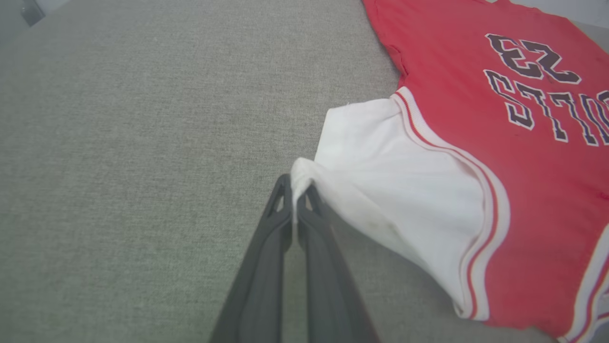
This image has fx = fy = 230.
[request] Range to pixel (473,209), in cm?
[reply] 13.7 cm.
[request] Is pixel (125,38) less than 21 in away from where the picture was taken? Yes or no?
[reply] yes
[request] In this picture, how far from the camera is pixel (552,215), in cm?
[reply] The depth is 14.3 cm.
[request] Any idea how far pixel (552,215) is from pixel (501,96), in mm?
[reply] Best guess: 114 mm.
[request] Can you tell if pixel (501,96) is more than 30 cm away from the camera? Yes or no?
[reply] no
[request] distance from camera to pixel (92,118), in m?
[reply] The camera is 0.164 m from pixel (92,118).
